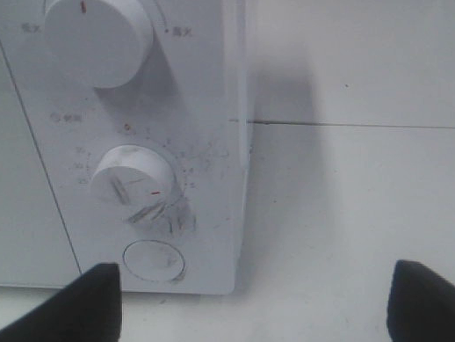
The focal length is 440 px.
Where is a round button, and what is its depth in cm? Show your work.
Position in the image: (155, 260)
Edges: (123, 258), (183, 262)
Size in the image = √((183 - 123)² + (262 - 258)²) = 60 px
Real size ≈ 3.5 cm
Depth = focal length · real size / size in the image = 440 · 3.5 / 60 = 25.7 cm
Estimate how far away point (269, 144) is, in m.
0.450
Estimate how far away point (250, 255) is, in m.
0.327
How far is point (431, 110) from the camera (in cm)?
51.8
